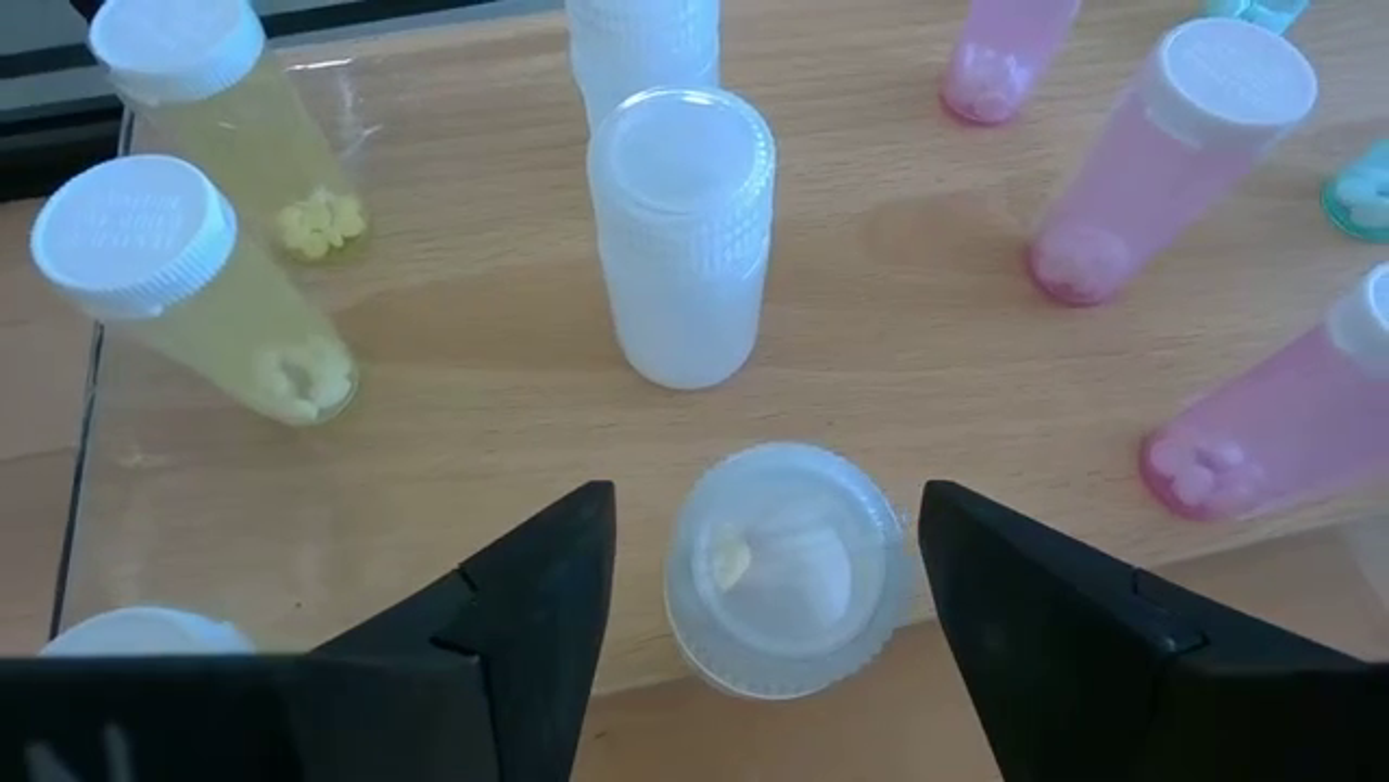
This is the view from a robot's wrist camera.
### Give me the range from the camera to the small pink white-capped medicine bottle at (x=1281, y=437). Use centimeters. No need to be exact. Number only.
13

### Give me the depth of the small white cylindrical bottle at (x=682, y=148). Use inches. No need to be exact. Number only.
5

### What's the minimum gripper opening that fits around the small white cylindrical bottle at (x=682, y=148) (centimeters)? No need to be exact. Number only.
3

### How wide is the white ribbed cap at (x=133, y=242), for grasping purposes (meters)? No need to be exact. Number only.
0.03

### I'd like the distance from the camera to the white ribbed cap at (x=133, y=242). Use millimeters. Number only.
108

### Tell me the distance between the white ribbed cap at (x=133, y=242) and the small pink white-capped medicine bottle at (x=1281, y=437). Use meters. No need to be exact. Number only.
0.20

